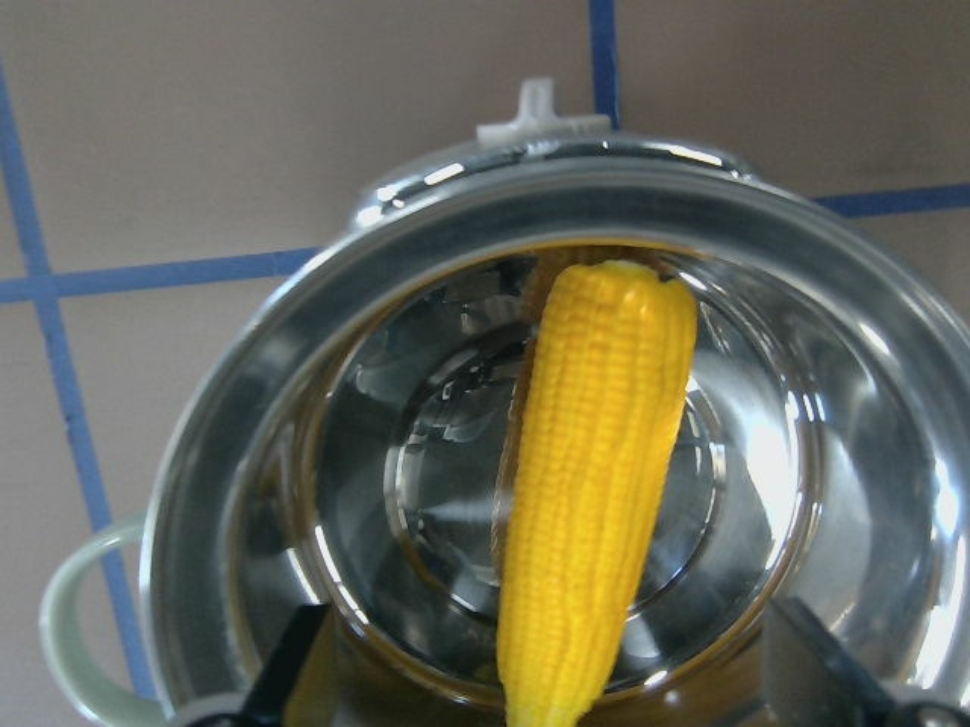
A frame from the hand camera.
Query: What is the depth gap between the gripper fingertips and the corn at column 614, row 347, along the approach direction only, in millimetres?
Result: about 55mm
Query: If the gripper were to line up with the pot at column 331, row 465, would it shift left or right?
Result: left
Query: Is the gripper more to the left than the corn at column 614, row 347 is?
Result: yes
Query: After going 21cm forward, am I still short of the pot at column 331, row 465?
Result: no
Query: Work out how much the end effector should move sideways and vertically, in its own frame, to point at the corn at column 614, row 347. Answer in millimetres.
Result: 25mm to the right and 58mm up
